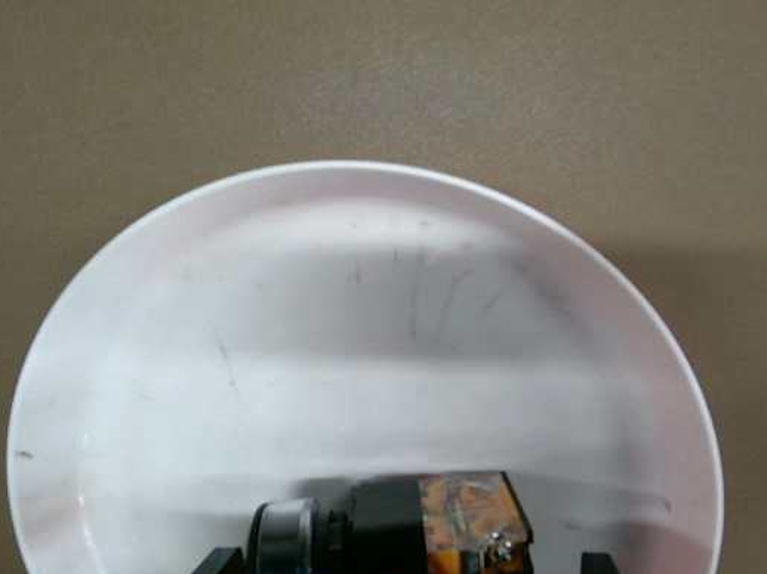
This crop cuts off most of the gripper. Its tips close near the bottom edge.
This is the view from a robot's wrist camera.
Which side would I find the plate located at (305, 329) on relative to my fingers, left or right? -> Compared with the jaws, the plate located at (305, 329) is off to the left.
